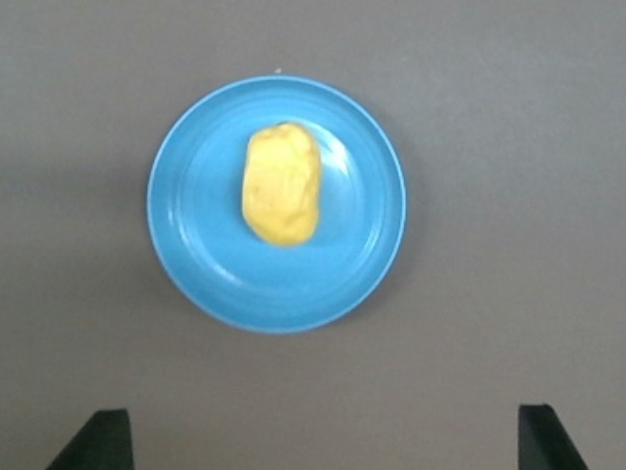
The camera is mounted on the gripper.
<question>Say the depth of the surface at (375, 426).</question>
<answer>about 0.551m</answer>
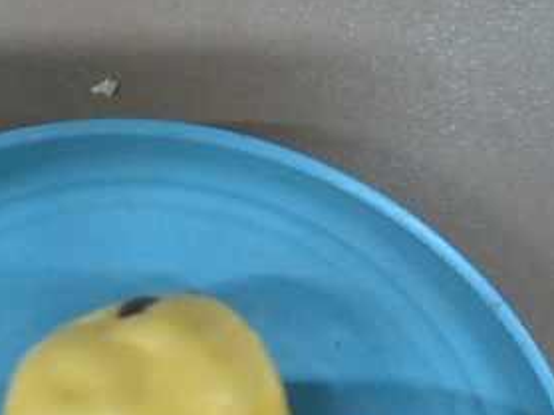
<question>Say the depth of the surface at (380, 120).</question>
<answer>about 0.172m</answer>
